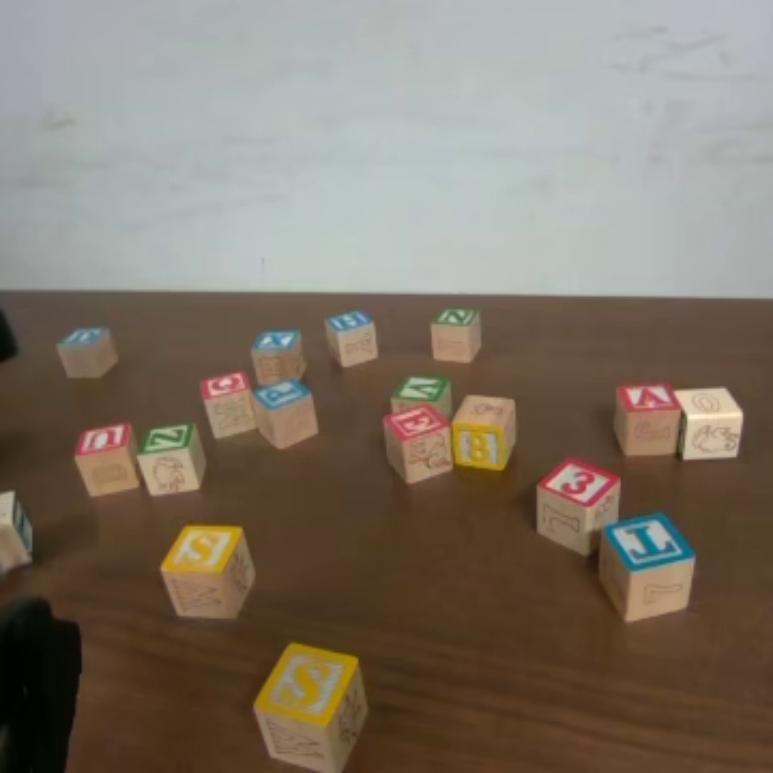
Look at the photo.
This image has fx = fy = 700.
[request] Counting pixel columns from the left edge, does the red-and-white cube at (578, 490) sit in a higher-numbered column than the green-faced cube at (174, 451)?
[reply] yes
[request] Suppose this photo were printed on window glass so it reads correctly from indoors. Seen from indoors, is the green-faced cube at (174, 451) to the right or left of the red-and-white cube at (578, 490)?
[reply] left
